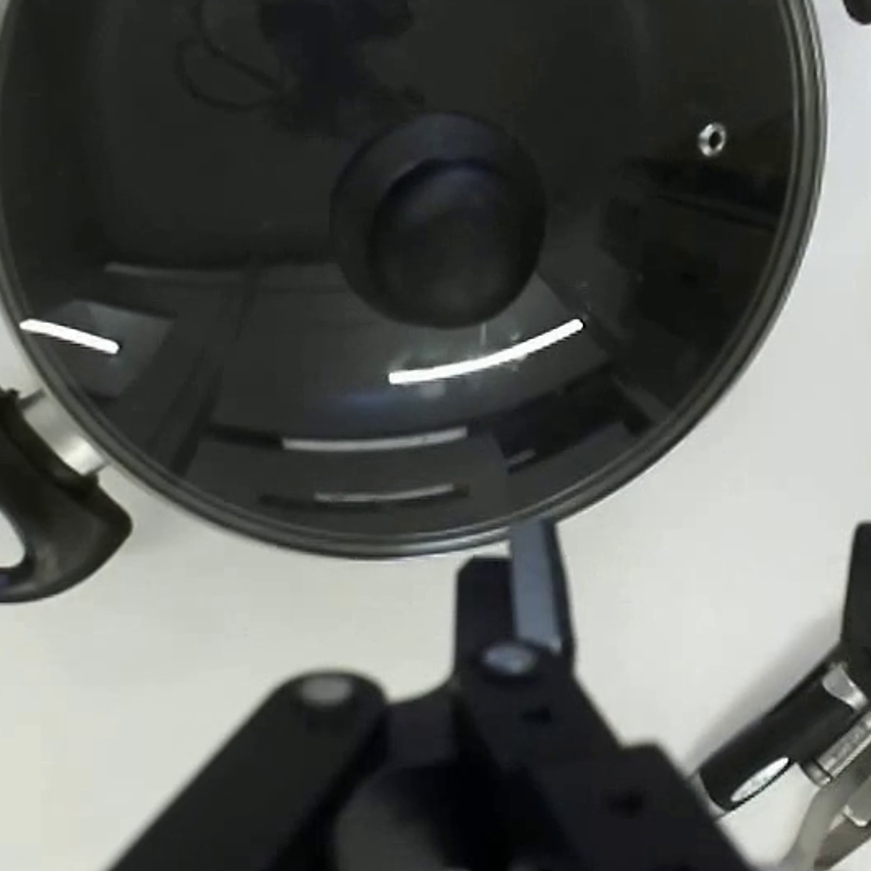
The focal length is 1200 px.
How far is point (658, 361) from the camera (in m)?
0.384
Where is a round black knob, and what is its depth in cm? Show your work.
Location: (439, 195)
Opposite edges: (429, 326), (447, 114)
Apparent size = √((447 − 429)² + (326 − 114)²) = 213 px
Physical size ≈ 5.2 cm
Depth = focal length × physical size / apparent size = 1200 × 5.2 / 213 = 29.3 cm
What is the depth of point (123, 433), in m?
0.359
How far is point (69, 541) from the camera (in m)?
0.376
